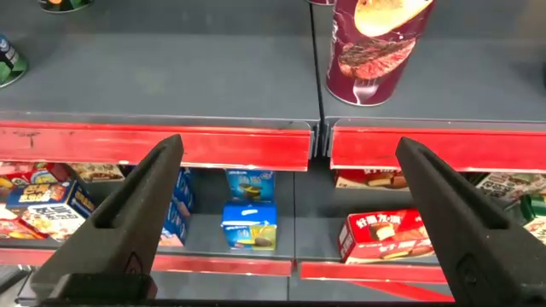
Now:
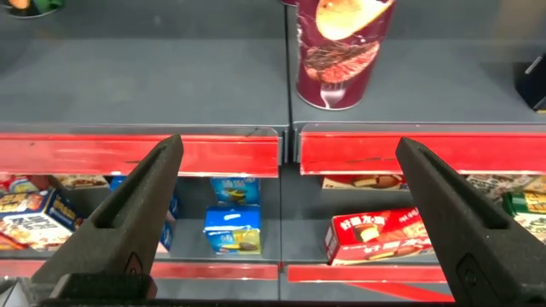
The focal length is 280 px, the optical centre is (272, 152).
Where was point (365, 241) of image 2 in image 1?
[381, 240]
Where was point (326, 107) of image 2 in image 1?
[357, 102]
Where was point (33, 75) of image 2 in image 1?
[69, 67]
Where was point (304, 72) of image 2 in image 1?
[337, 68]
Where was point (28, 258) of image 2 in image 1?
[47, 248]
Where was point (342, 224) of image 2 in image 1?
[358, 222]
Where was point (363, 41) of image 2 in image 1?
[401, 38]
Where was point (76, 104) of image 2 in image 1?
[111, 95]
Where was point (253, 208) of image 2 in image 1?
[269, 204]
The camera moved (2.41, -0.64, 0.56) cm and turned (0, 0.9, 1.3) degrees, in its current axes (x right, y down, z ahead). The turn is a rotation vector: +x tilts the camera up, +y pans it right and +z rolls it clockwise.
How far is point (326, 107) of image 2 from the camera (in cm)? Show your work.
Same point in image 1: (357, 102)
Lens distortion: small
Without the rotation = (357, 102) rotated by (0, -0.9, -1.3) degrees = (351, 100)
Shift in x = 351 - 326 = 25 px
Pixels from centre = 351 - 272 = 79 px
Depth = (focal length * move right - pixels from centre * move ahead) / shift = (280 * 2.41 - 79 * 0.56) / 25 = (674.8 - 44.24) / 25 = 630.56 / 25 = 25.2 cm
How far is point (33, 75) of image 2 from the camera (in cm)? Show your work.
Same point in image 1: (69, 67)
Lens distortion: small
Without the rotation = (69, 67) rotated by (0, -0.9, -1.3) degrees = (60, 71)
Shift in x = 60 - 33 = 27 px
Pixels from centre = 60 - 272 = -212 px
Depth = (focal length * move right - pixels from centre * move ahead) / shift = (280 * 2.41 - (-212) * 0.56) / 27 = (674.8 - (-118.72)) / 27 = 793.52 / 27 = 29.4 cm
